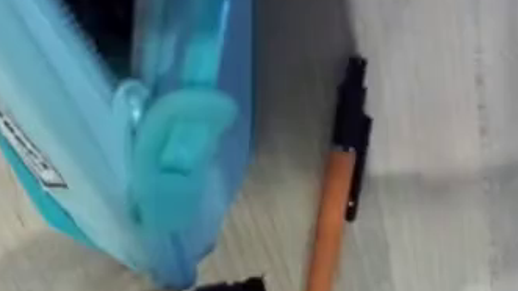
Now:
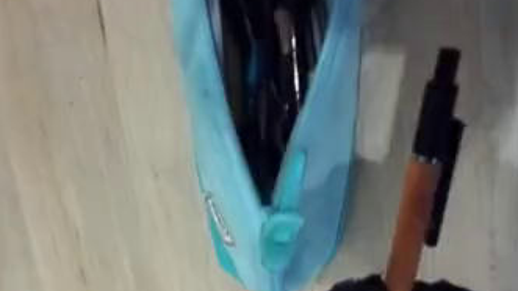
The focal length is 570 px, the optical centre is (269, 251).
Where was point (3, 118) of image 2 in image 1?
out of view
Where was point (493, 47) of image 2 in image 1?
out of view
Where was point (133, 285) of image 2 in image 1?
out of view
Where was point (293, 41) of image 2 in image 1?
out of view
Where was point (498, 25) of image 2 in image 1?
out of view
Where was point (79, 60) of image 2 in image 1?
out of view
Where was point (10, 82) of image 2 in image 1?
out of view
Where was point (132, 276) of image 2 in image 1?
out of view
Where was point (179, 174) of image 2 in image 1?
out of view
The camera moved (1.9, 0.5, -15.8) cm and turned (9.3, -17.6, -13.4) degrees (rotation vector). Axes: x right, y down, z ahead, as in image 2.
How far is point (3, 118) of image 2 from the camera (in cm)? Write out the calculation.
Match in image 1: out of view, so can't triangulate
Depth by eye ≈ 39.8 cm
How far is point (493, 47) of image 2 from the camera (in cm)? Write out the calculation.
Match in image 1: out of view, so can't triangulate
Depth by eye ≈ 31.9 cm
